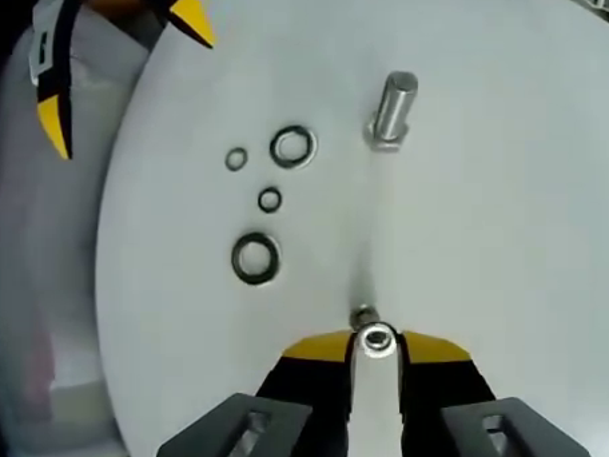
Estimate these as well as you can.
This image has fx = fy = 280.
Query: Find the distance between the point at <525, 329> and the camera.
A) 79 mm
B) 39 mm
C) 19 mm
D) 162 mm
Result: D) 162 mm
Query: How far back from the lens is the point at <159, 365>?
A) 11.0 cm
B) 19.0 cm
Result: B) 19.0 cm
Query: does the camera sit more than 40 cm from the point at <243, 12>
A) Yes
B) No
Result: B) No
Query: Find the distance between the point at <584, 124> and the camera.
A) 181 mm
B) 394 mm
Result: A) 181 mm
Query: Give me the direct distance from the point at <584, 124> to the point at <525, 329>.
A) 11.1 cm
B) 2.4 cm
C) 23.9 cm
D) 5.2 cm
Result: C) 23.9 cm
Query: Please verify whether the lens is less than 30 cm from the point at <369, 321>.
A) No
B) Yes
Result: B) Yes
